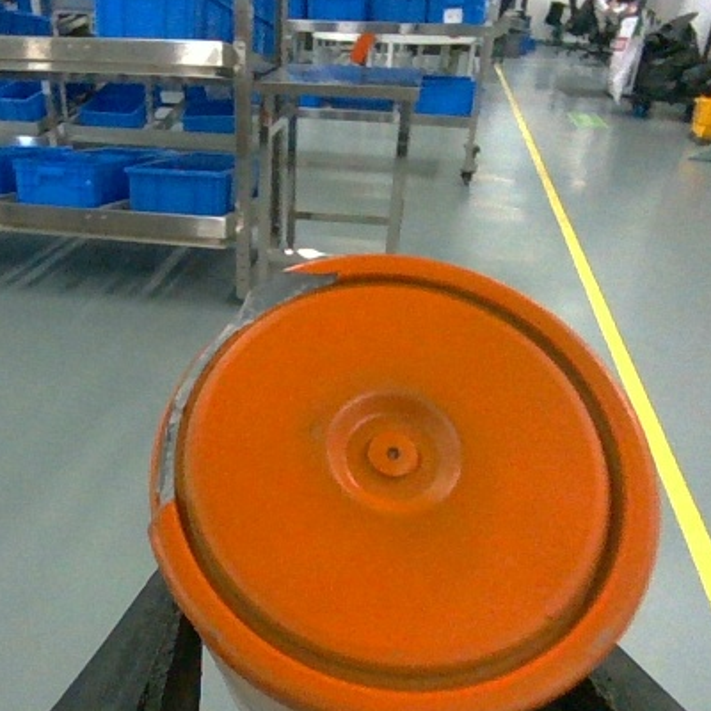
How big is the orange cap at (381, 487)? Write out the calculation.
Actual size ≈ 4.6 cm
Endpoints: (186, 380), (629, 623)
Apparent size = √((629 − 186)² + (623 − 380)²) = 505 px
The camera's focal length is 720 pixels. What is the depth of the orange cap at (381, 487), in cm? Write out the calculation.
Depth = focal length × actual size ÷ apparent size = 720 × 4.6 ÷ 505 = 6.6 cm
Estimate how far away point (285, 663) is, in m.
0.063
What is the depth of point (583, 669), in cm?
6.2
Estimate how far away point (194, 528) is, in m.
0.065
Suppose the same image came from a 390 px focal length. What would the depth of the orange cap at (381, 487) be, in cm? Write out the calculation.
Depth = focal length × actual size ÷ apparent size = 390 × 4.6 ÷ 505 = 3.6 cm
